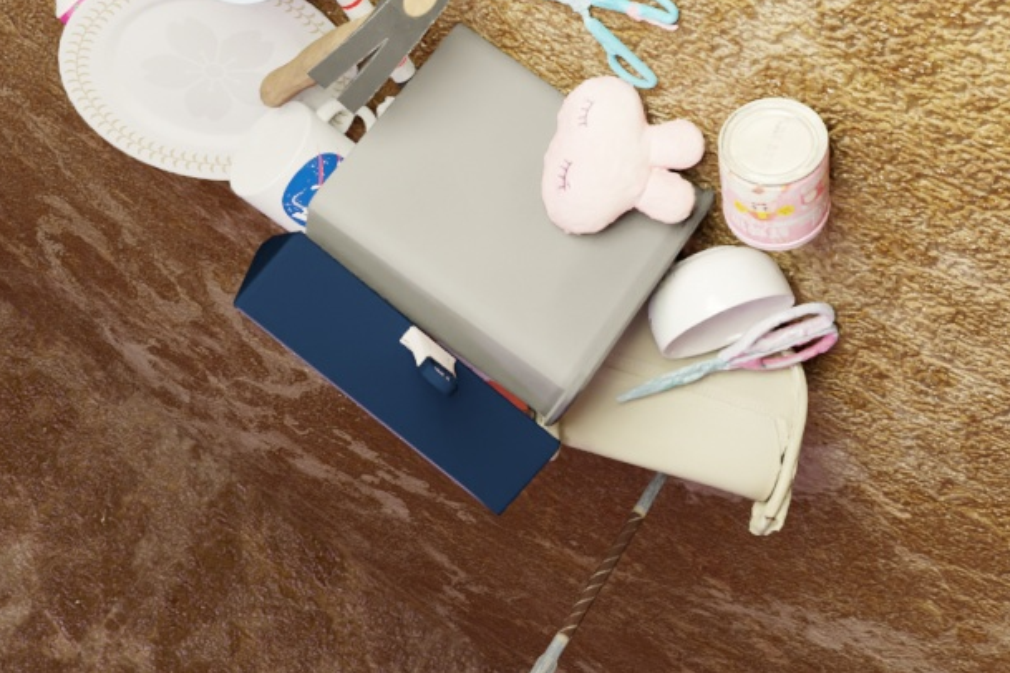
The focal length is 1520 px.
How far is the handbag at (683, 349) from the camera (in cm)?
119.7
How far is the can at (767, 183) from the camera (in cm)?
94.3
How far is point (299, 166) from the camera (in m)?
1.216
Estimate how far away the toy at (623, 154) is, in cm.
101.3
